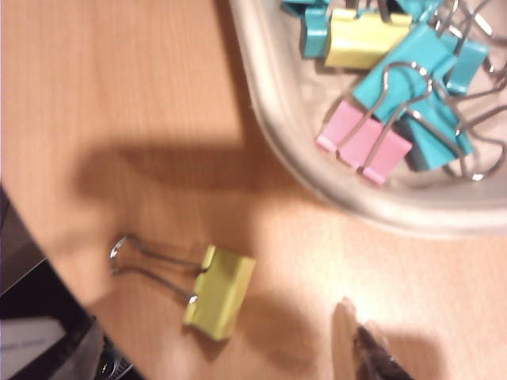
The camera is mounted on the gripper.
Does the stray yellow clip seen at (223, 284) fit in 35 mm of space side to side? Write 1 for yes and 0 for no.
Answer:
1
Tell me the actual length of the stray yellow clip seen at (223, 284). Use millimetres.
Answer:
Around 26 mm long.
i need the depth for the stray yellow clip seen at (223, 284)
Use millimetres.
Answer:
117 mm or so.
